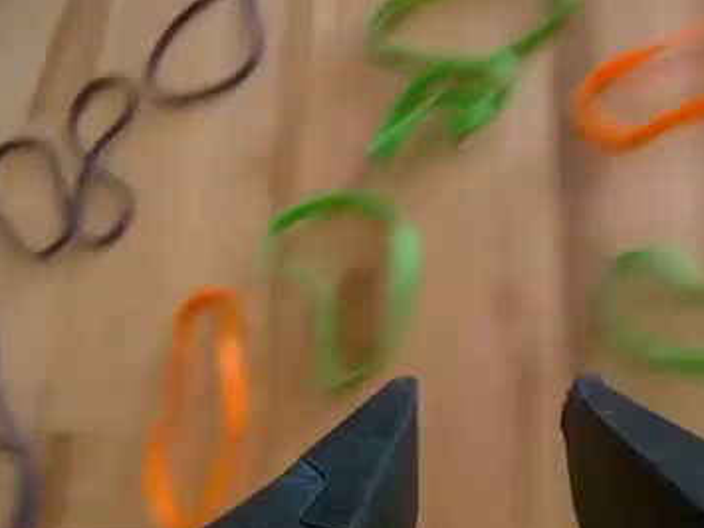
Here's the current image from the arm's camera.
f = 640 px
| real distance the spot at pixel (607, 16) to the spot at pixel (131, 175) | 18.0 centimeters |
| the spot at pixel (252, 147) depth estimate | 24.1 centimeters |
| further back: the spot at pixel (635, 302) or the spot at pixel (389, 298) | the spot at pixel (389, 298) |
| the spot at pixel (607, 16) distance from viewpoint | 20.7 centimeters |
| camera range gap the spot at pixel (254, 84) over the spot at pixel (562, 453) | 8.0 centimeters |
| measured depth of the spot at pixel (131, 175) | 25.6 centimeters |
